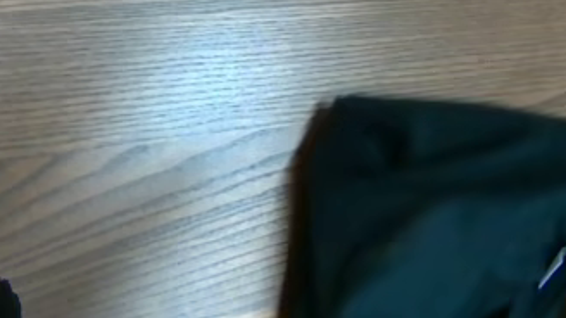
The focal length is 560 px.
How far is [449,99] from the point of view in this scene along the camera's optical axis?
42.3 cm

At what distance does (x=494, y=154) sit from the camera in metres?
0.415

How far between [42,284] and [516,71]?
0.375 meters

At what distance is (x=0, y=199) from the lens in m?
0.342

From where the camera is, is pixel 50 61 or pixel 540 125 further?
pixel 540 125

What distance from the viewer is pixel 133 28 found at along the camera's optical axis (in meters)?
0.359

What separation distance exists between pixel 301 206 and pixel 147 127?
11.7 cm

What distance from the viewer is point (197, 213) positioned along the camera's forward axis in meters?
0.374

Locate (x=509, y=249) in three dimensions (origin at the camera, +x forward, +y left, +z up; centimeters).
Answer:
(41.2, -16.6, -6.6)

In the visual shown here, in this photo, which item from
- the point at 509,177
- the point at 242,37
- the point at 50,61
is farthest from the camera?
the point at 509,177

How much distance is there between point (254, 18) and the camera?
0.381 m

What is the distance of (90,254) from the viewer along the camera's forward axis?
357 mm

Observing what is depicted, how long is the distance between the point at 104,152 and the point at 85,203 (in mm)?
33

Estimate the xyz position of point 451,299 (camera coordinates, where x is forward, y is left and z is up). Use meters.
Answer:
(0.402, -0.119, -0.098)

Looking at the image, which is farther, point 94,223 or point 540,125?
point 540,125

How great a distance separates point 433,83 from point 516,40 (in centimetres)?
8.4

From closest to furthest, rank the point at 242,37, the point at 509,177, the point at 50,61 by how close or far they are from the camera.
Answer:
the point at 50,61 < the point at 242,37 < the point at 509,177

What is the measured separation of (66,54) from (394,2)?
23.2cm

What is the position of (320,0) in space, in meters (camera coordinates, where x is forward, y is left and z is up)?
(0.393, -0.027, 0.113)

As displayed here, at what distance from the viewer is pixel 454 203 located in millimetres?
392

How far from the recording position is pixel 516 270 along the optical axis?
41.9cm

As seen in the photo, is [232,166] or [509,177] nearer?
[232,166]

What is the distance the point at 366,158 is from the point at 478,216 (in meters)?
0.090
